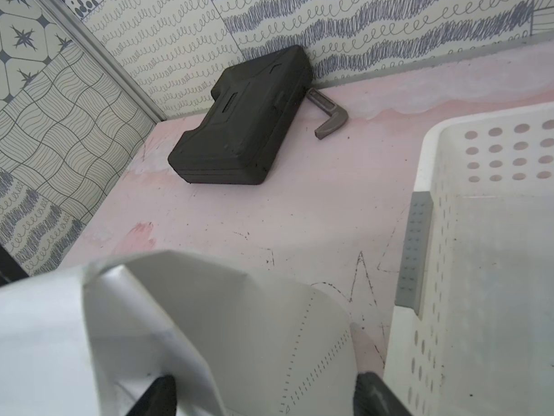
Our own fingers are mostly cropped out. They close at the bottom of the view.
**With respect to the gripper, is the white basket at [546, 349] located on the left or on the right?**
Right

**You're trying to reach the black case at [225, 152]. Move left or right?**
Left

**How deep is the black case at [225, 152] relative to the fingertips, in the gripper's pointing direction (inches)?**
About 14.1 in

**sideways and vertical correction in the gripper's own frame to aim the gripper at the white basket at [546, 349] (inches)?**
Right: 7.3 in, down: 3.0 in

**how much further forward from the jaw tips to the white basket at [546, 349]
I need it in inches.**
About 3.2 in

